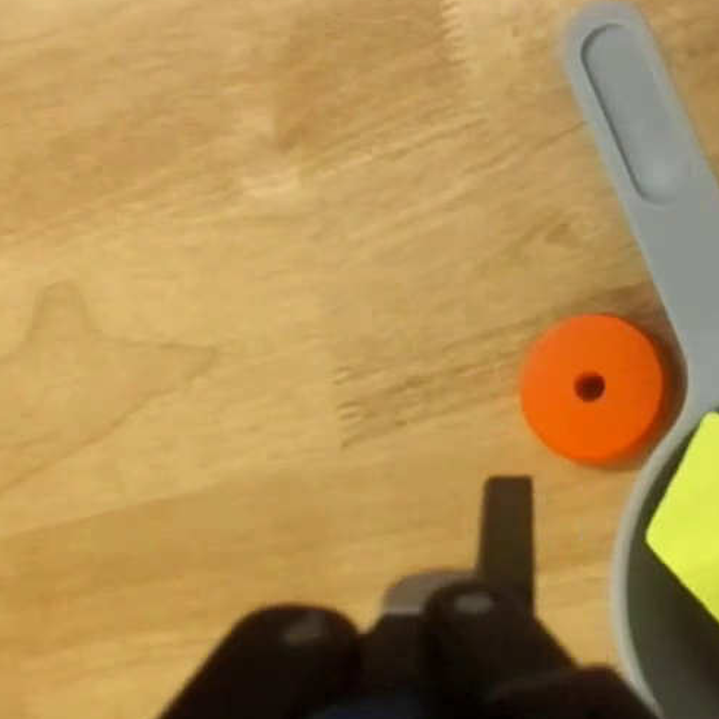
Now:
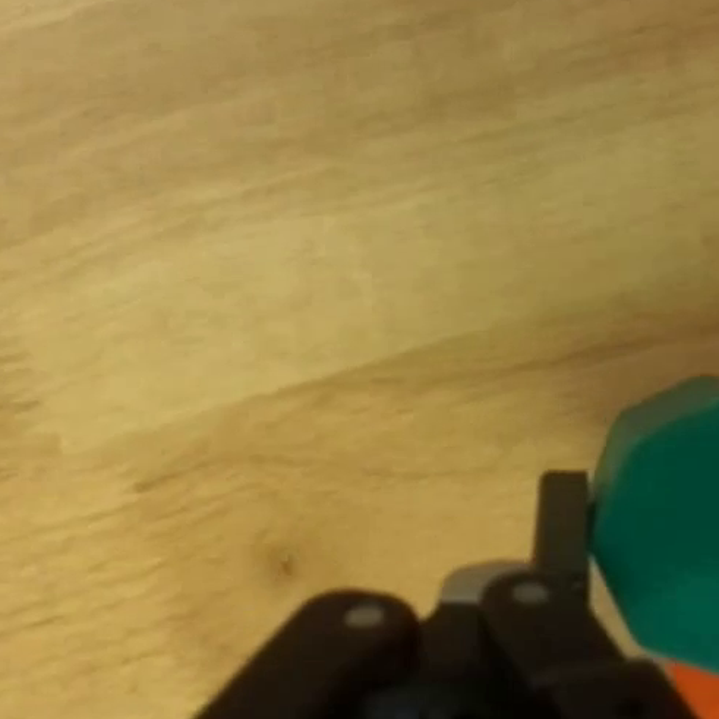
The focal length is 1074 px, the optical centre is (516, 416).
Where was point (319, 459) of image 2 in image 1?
out of view
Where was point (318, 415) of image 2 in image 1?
out of view
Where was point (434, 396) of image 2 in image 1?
out of view
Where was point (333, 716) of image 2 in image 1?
on the gripper
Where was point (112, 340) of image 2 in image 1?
out of view
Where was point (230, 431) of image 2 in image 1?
out of view
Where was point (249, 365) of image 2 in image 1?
out of view
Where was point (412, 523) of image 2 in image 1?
out of view
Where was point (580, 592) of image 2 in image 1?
on the gripper
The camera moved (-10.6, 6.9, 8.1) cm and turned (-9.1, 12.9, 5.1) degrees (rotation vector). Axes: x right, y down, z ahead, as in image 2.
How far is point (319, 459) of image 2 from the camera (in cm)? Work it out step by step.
Same point in image 1: out of view, so can't triangulate
Estimated depth ≈ 20.0 cm
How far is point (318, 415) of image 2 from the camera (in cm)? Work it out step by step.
Same point in image 1: out of view, so can't triangulate
Estimated depth ≈ 19.9 cm
